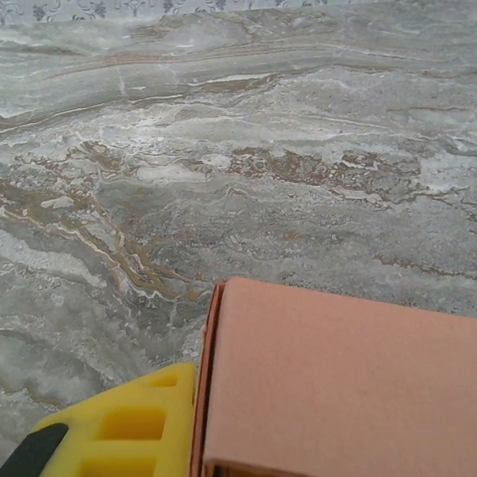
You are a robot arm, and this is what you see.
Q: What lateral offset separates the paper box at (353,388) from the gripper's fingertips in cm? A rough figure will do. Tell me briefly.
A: Just about 2 centimetres right.
